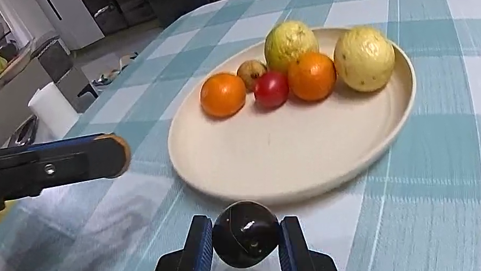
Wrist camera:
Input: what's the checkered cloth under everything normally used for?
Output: covering a table
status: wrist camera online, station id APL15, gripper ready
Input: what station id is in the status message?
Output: APL15
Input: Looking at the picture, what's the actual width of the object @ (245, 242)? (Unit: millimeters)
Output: 27 millimetres or so.
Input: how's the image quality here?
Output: it's bright enough to see clearly, but a bit soft and low in detail.
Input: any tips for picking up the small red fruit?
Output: grip it gently so you don't squash it or bump the fruit next to it.
